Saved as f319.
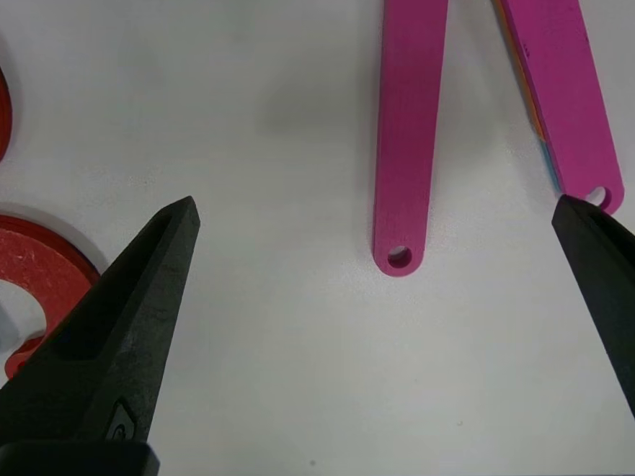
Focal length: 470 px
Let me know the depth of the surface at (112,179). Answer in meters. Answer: 0.157
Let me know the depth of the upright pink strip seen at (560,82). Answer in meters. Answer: 0.140
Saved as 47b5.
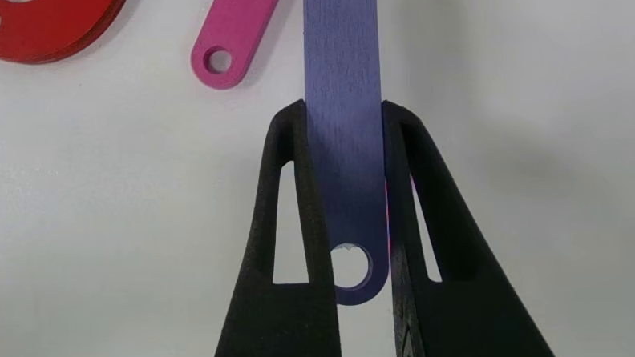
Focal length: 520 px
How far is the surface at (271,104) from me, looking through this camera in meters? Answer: 0.167
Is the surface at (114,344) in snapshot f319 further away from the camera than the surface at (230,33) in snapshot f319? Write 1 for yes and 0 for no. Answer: 0
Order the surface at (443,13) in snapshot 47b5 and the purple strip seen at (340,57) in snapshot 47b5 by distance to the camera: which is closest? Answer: purple strip seen at (340,57) in snapshot 47b5
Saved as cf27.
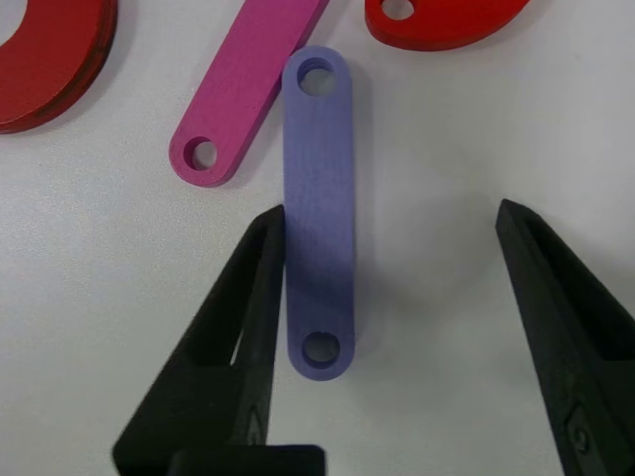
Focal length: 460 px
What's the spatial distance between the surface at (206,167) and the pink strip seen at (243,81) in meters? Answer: 0.024
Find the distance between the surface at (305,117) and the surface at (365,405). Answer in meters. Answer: 0.074
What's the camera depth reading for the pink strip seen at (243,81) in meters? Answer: 0.113
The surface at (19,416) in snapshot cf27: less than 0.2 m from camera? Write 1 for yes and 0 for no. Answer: 1
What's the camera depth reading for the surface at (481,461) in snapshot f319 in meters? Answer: 0.220
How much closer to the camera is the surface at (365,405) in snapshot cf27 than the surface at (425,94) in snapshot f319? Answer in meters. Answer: 0.027
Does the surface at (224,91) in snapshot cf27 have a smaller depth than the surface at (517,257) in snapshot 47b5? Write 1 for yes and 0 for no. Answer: 1
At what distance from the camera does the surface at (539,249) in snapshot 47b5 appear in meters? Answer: 0.162
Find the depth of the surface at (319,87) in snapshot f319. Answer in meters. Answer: 0.147
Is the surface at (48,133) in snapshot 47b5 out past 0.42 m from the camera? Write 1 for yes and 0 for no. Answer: 0
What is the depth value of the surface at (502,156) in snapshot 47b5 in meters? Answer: 0.163
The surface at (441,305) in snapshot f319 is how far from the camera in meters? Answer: 0.182
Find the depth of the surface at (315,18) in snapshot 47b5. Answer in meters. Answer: 0.122
